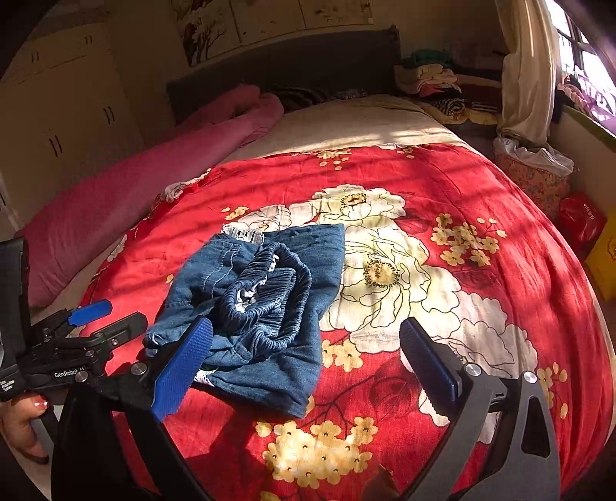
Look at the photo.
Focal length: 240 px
(1) What's the distance to pixel x=226, y=423 from the camera position?
Solution: 6.4 inches or so.
(2) Measure pixel x=255, y=63 to pixel x=333, y=278, straight line.
Solution: That's roughly 82.9 inches.
(3) Order pixel x=255, y=418 and pixel x=156, y=297 by distance to the camera: which is closest?
Solution: Pixel x=255, y=418 is in front.
(4) Can you estimate how far pixel x=338, y=361 is from pixel x=156, y=297?
Solution: approx 11.0 inches
(5) What's farther from the viewpoint: pixel x=412, y=381 or pixel x=255, y=63?
Solution: Pixel x=255, y=63, it's more distant.
